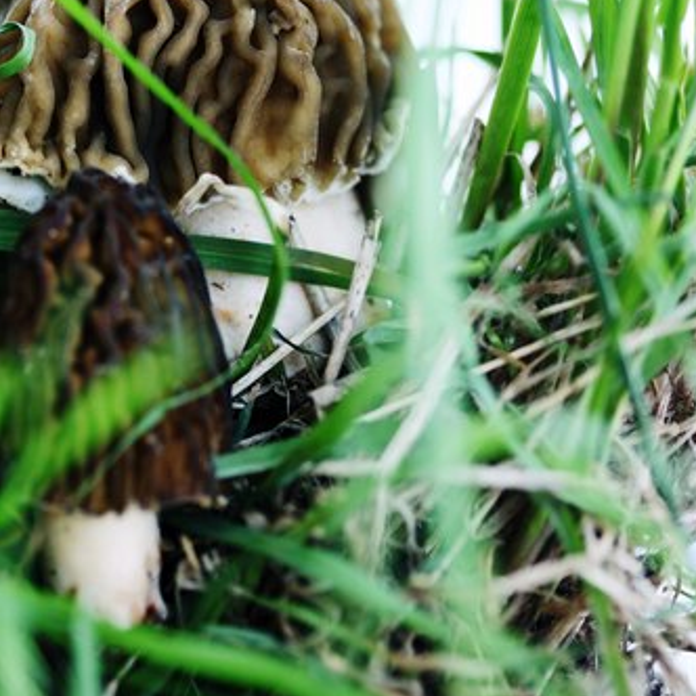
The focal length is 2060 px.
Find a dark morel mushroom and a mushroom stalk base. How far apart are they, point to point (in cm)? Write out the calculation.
Dark morel mushroom: at (80, 338), depth ~ 22.7 cm
Mushroom stalk base: at (250, 225), depth ~ 28.8 cm
Gap in the image plane ~ 2.0 cm
Depth gap = 28.8 - 22.7 = 6.1 cm
Total distance = sqrt(gap in the image plane**2 + depth gap**2) = sqrt(2.0**2 + 6.1**2) = 6.4 cm
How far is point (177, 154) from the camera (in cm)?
28.2
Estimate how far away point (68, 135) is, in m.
0.277
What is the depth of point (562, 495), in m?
0.229
